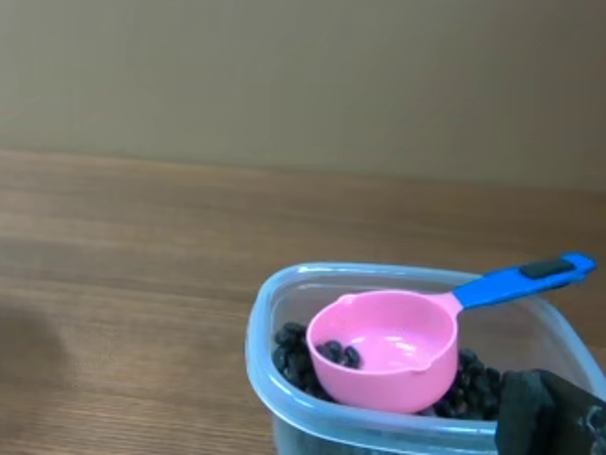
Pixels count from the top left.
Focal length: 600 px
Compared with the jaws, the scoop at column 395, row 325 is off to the right.
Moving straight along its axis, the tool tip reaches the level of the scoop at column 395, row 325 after 19 cm.
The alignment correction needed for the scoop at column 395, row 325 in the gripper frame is 9 cm to the right and 14 cm down.
